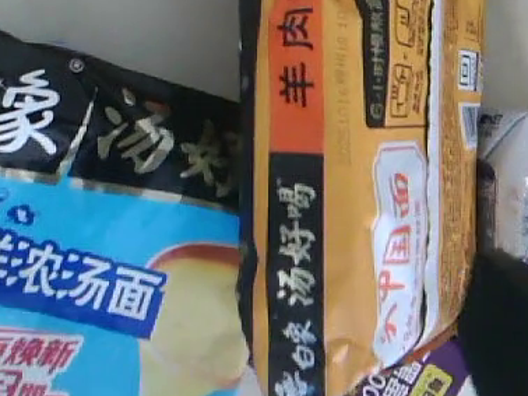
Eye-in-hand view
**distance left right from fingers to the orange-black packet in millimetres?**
36 millimeters to the right

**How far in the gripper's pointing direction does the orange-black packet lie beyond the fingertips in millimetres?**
70 millimeters

